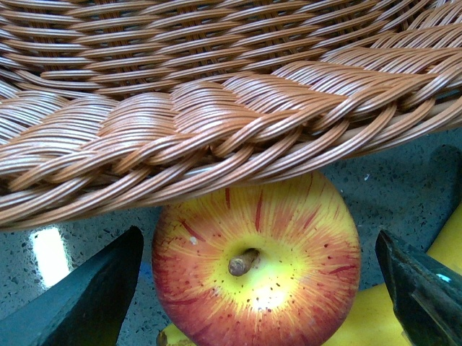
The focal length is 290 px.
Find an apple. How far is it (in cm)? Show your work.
Pixel: (257, 263)
Opposite edges: (156, 288), (359, 250)
Span in pixels = √((359 − 156)² + (288 − 250)²) = 207 px
True span ≈ 6.6 cm
Distance from the camera = focal length × true span / span in pixels = 290 × 6.6 / 207 = 9.2 cm
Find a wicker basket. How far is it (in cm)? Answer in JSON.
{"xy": [143, 102], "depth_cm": 10.9}
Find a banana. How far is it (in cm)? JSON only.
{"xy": [371, 324], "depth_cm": 12.8}
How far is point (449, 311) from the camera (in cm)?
7.1
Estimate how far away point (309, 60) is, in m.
0.133
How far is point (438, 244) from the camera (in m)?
0.153
